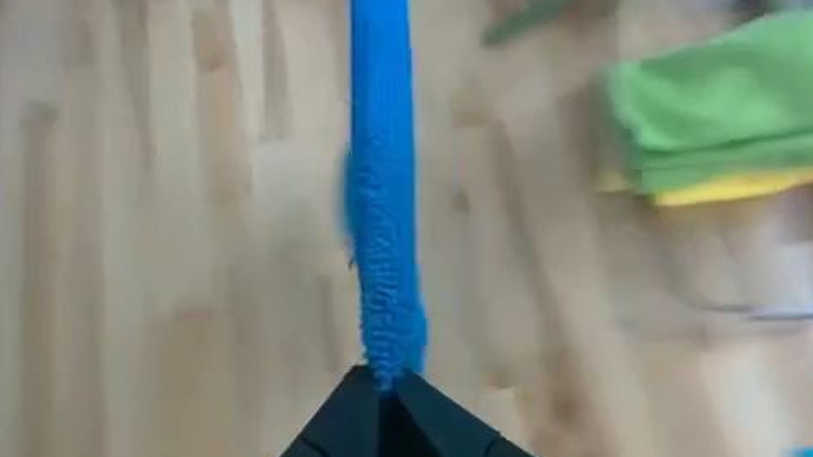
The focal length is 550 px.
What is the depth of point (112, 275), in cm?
46.6
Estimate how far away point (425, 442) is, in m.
0.08
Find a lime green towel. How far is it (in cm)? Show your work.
Location: (741, 104)
Edges: (725, 34), (752, 170)
Size in the image = √((752 − 725)² + (170 − 34)²) = 139 px
Actual size ≈ 9.7 cm
Distance = focal length × actual size ÷ size in the image = 550 × 9.7 ÷ 139 = 38.4 cm
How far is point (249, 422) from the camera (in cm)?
41.8
